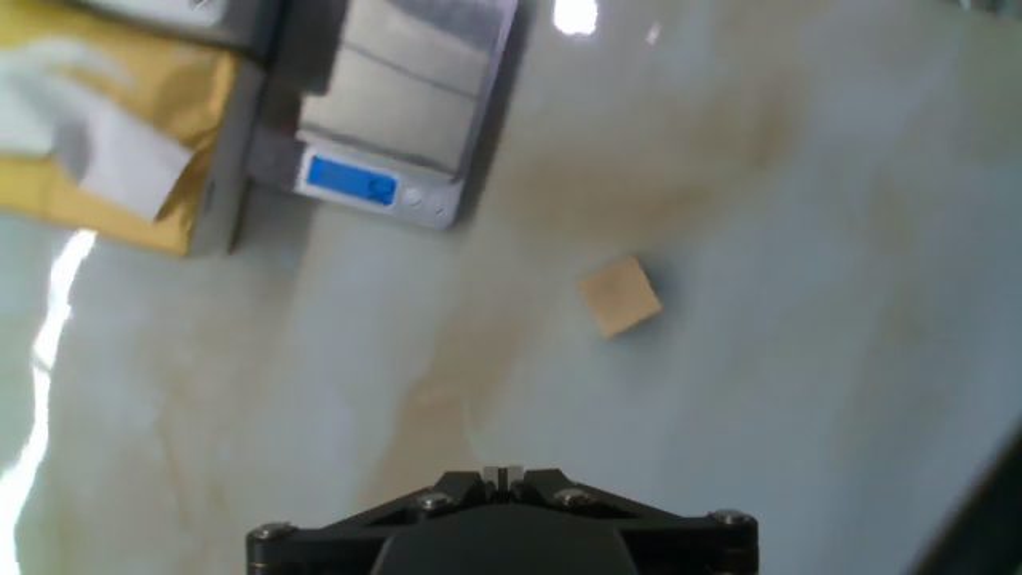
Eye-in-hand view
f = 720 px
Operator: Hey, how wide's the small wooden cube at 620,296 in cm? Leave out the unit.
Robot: 3.0
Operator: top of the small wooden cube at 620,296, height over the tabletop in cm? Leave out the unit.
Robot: 1.8
